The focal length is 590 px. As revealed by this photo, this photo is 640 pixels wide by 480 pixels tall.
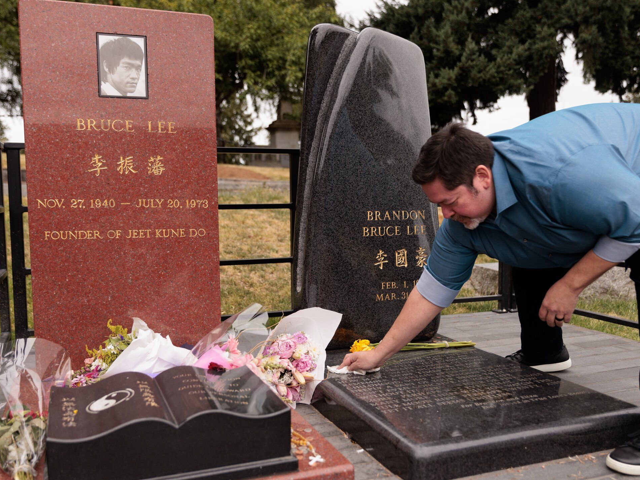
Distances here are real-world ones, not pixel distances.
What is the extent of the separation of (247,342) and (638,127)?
1864 millimetres

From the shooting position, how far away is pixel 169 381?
202 cm

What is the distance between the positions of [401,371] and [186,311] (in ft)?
3.86

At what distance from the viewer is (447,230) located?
243cm

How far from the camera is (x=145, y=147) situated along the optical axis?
297cm

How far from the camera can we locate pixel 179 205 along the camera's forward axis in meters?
3.05

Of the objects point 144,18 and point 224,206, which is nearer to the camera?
point 144,18

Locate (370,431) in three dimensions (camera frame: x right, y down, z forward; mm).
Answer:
(184, 697, 2128)

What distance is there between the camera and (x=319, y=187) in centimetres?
329

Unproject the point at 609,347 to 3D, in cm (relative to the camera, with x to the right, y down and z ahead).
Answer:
(179, 66, 357)

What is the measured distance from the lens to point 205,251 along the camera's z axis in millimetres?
3113

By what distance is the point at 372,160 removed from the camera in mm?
3371

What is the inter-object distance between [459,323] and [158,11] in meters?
2.88

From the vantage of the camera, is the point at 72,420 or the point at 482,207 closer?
the point at 72,420

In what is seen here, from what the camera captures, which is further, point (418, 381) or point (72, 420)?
point (418, 381)

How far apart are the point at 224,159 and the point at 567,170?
1848 centimetres

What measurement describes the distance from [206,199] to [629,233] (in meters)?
2.02

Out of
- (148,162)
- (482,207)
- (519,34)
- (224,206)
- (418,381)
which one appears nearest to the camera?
(482,207)

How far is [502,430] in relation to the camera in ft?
6.61

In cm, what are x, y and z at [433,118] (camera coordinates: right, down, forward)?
(238, -254, 1231)

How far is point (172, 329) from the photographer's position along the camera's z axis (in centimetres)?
308

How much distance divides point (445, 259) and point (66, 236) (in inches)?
70.9

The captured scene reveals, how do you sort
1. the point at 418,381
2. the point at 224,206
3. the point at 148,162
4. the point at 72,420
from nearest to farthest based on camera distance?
the point at 72,420 → the point at 418,381 → the point at 148,162 → the point at 224,206
